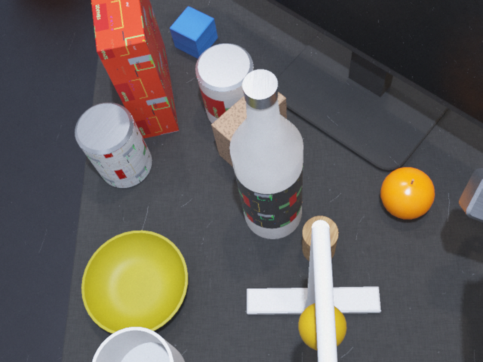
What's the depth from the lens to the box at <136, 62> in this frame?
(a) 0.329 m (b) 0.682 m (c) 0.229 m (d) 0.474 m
b
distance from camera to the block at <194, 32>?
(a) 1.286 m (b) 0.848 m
b
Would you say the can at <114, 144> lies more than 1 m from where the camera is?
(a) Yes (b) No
b
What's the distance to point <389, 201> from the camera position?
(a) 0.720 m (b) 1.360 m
a
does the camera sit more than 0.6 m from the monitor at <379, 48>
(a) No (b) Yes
b
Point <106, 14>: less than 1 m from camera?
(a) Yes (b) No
a
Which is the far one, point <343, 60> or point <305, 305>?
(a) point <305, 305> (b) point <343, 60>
b
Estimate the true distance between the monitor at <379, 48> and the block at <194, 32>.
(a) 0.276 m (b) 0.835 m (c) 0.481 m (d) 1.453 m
a
